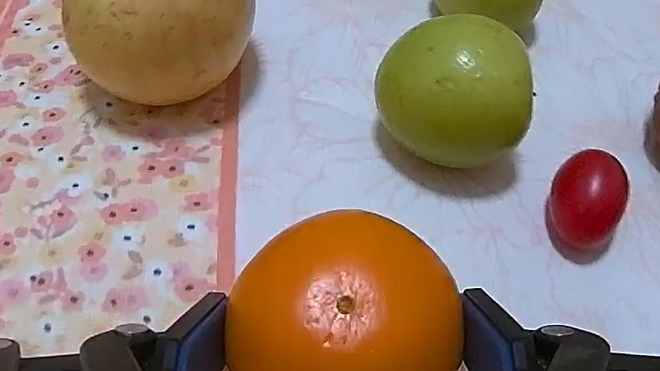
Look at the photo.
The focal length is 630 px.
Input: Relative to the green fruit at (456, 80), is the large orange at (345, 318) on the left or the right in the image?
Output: Left.
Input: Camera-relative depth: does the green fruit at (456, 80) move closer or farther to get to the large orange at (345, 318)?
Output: Closer.
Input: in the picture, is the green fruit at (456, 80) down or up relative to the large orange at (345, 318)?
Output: Up.
